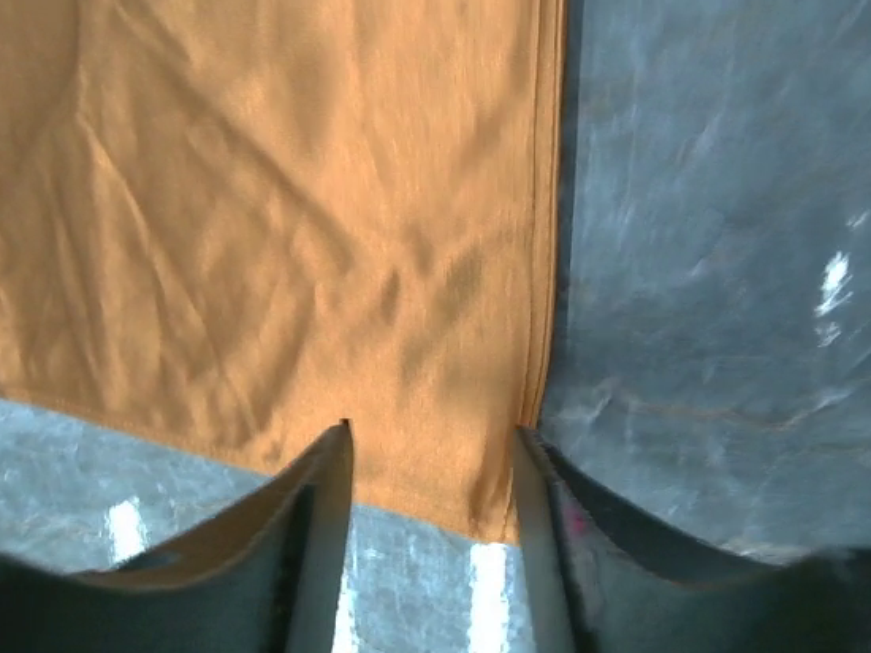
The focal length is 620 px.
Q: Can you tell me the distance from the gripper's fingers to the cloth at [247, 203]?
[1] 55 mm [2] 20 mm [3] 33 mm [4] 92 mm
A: 4
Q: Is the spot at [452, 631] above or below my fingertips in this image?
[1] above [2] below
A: 2
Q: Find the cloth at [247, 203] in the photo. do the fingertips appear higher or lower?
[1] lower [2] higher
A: 1
